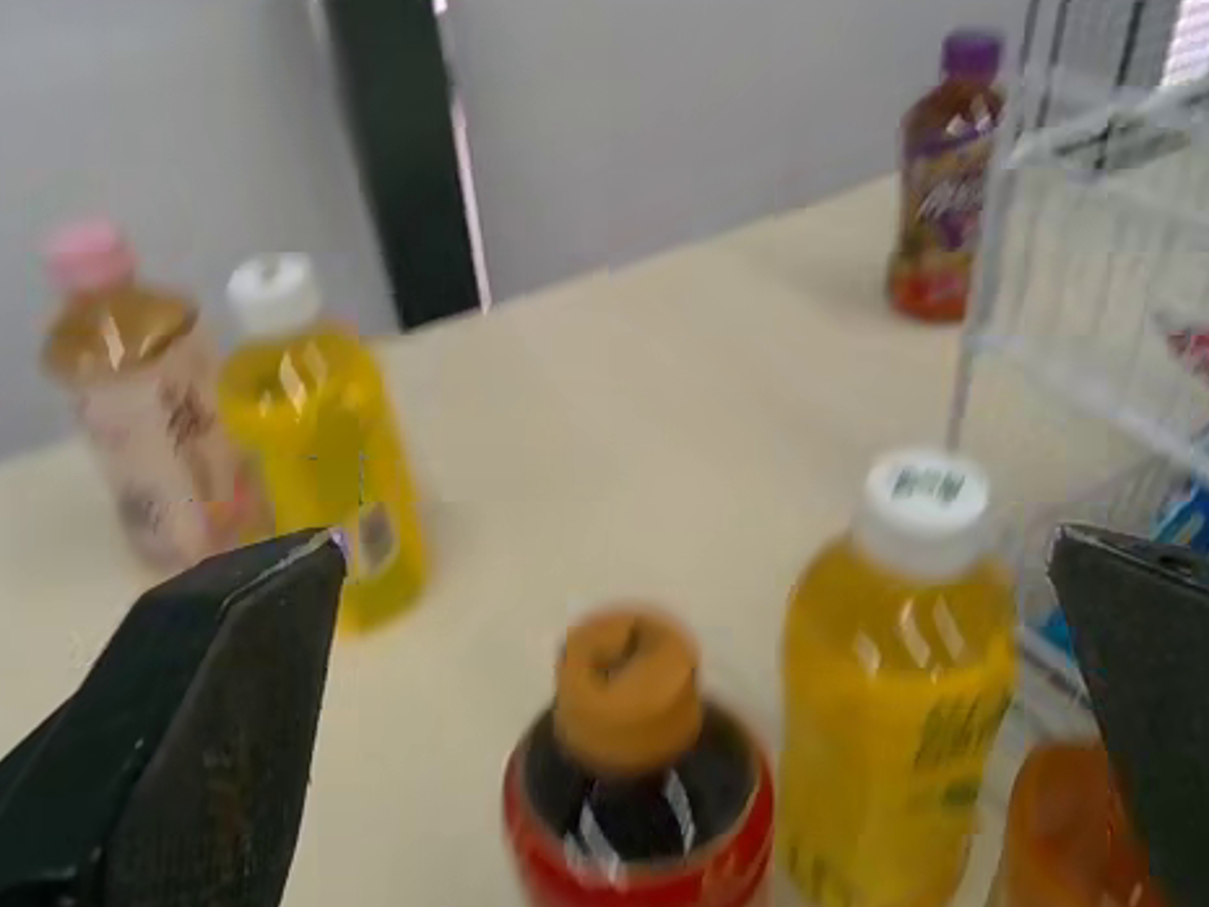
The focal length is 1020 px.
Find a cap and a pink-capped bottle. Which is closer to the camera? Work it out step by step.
Cap: pixel (924, 526), depth ≈ 22.9 cm
Pink-capped bottle: pixel (131, 354), depth ≈ 39.0 cm
Depths: 22.9 < 39.0
Answer: cap
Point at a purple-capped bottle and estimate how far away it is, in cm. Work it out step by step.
Pixel: (952, 123)
Edge pixels: (916, 319), (968, 30)
Apparent size = sqrt((968 - 916)^2 + (319 - 30)^2) = 294 px
Actual size ≈ 15.5 cm
Depth = focal length * actual size / apparent size = 1020 * 15.5 / 294 = 53.8 cm
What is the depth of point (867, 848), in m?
0.279
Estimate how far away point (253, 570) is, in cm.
8.4
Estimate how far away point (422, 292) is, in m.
0.784
